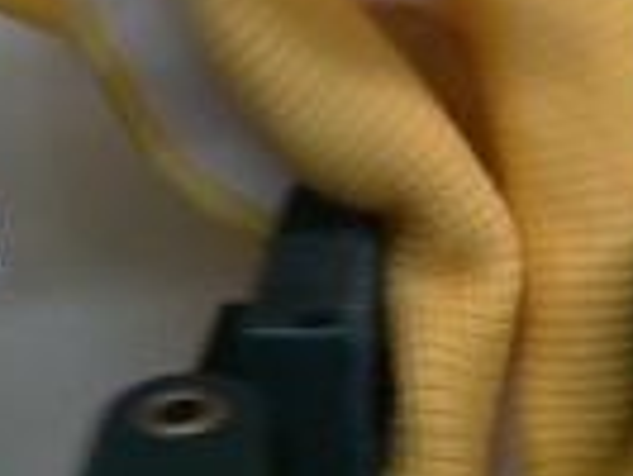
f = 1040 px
**Question:** Which object, the point at (102, 359) or the cloth at (454, 126), has more distance to the camera?
**Answer:** It would be the point at (102, 359).

**Question:** Guess how far the point at (478, 240) is from the lens.
**Answer:** I'd say 0.092 m.

**Question:** distance the point at (416, 392) and the cloth at (454, 126)
**Answer:** Somewhere around 0.024 m.

**Question:** Would you say the point at (416, 392) sits under 0.05 m away from the camera?
**Answer:** no

**Question:** What's the range from the camera to the point at (49, 426)?
**Answer:** Around 0.173 m.

